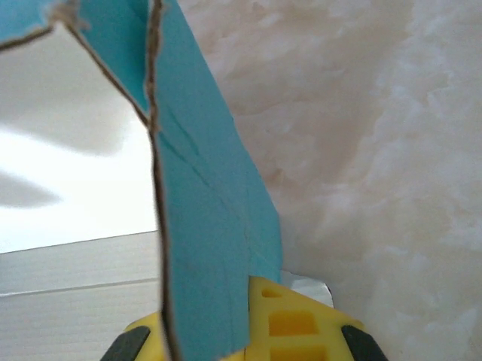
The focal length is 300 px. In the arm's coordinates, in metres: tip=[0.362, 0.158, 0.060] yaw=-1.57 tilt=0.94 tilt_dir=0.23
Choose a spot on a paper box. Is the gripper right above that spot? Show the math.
Paper box: at (216, 214)
Where the gripper would land: (243, 295)
Gap right in the picture ≈ 0.004 m
Gap up in the picture ≈ 0.014 m
Picture right, in the arm's axes = (cos(yaw), sin(yaw)) = (cos(-1.57), sin(-1.57)) = (0.001, -1.000)
Picture up, in the arm's axes = (-sin(yaw), cos(yaw)) = (1.000, 0.001)
Move = gap right × picture right + gap up × picture up = 0.004 × (0.001, -1.000) + 0.014 × (1.000, 0.001) = (0.014, -0.004) m
Goal = tip + move = (0.362, 0.158) + (0.014, -0.004) = (0.376, 0.154) m
Length of the move = √(0.014² + (-0.004)²) = 0.015 m
Lined up (within 0.02 m)? 0.015 < 0.02, so yes
